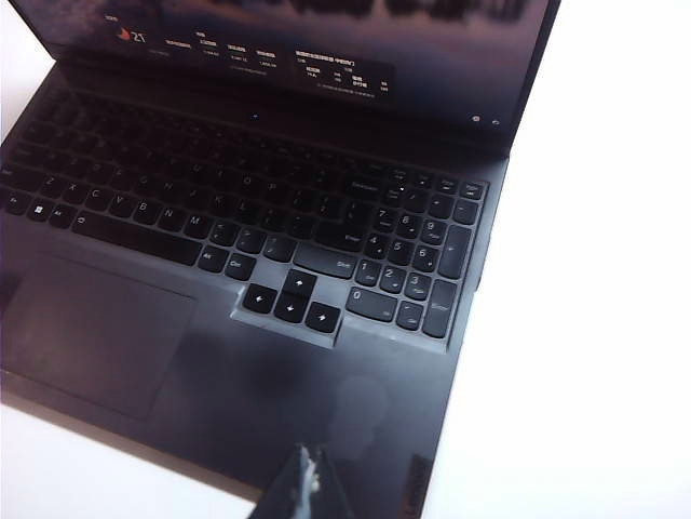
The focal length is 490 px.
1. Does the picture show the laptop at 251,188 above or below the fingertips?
In the picture, the laptop at 251,188 is above the fingertips.
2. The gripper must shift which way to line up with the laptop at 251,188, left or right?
Confirmed: left.
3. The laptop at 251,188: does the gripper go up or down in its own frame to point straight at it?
You'd move down.
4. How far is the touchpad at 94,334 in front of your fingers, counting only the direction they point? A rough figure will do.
The touchpad at 94,334: 17 centimeters.
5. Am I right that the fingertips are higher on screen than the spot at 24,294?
No.
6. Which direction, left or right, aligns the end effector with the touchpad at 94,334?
Left, I think.
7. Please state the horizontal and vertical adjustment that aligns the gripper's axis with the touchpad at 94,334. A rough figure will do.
You'd move 15 centimeters left and 12 centimeters down.
